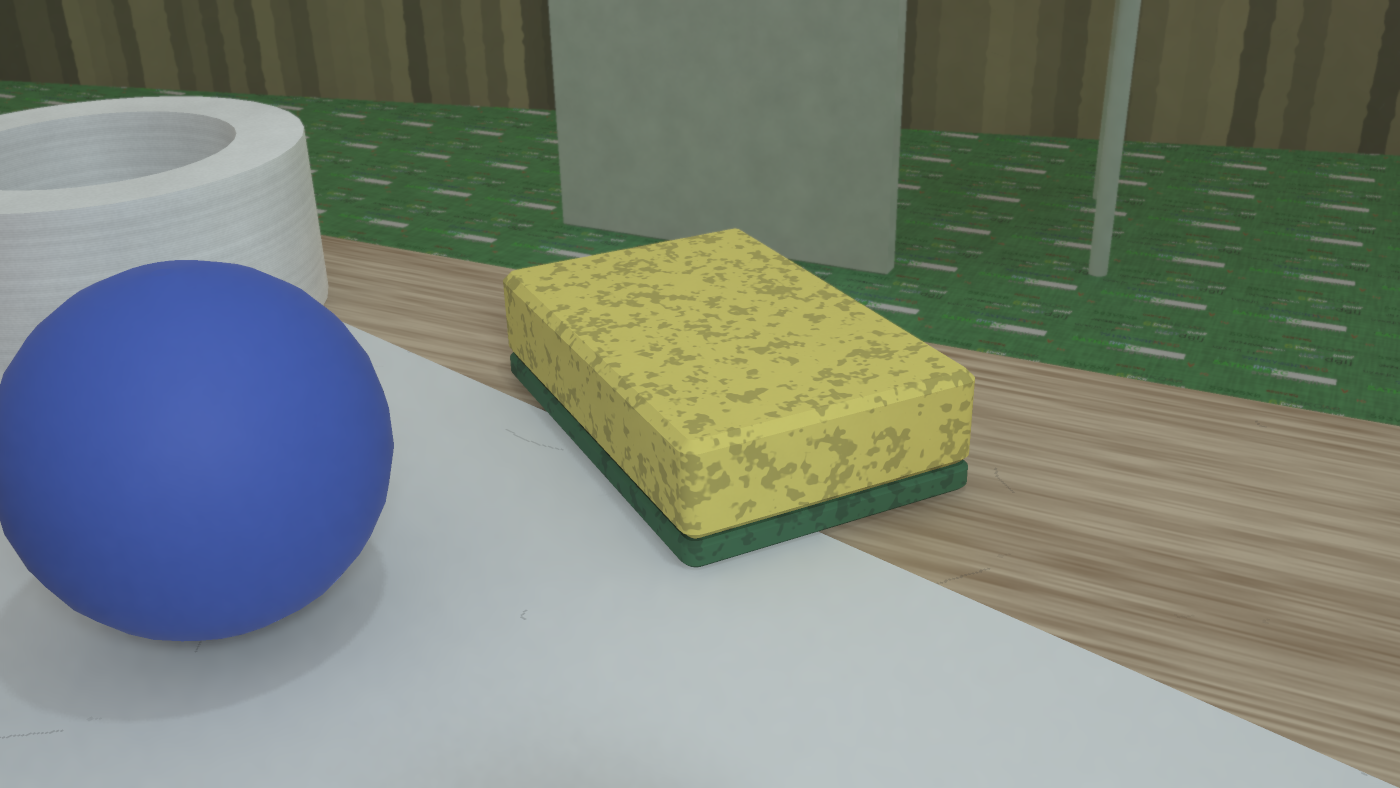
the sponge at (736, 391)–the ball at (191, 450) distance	10.5 centimetres
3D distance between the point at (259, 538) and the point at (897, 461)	12.5 centimetres
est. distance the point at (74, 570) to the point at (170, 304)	4.4 centimetres
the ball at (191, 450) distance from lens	20.4 centimetres
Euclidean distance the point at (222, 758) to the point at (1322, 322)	192.0 centimetres
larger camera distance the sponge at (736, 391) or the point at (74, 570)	the sponge at (736, 391)
